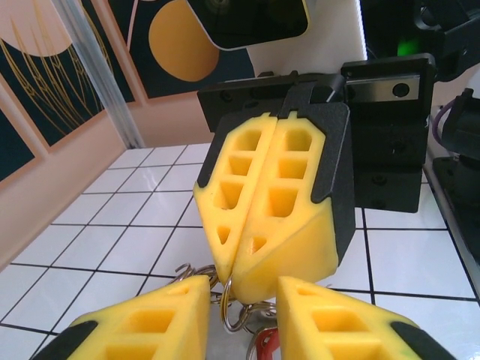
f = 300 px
How far should the hand move laterally to line up with the red tag near <264, 347>? Answer: Estimate: 2.4 cm to the right.
how far in front of the tool tip is the red tag near <264, 347>, along the approach Answer: Roughly 12.3 cm ahead of the tips.
